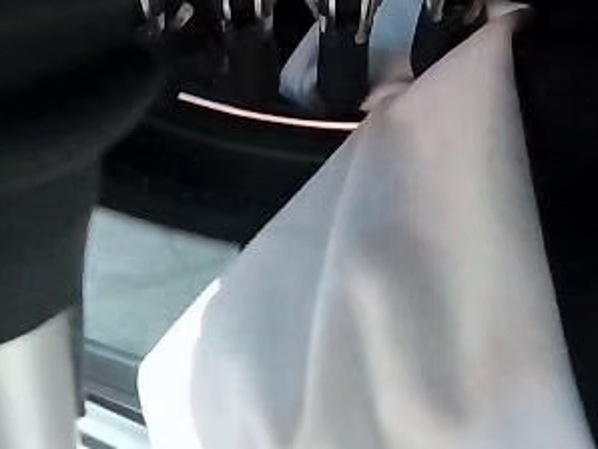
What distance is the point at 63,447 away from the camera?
8.7cm

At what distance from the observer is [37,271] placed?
68 millimetres

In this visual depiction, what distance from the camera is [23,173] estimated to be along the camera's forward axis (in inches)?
2.31

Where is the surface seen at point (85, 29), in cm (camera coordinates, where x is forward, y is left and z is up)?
(5.8, 2.0, 1.8)

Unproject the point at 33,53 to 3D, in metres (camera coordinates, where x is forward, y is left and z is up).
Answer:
(0.056, 0.024, 0.015)

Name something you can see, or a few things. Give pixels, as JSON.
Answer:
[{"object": "white cloth", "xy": [414, 403]}]

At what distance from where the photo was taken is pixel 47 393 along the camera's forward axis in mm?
79

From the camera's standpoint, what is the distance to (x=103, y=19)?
6.0 cm

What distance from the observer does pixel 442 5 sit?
0.430 feet

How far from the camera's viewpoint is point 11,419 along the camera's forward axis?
0.255 feet

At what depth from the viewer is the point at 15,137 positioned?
0.187 ft
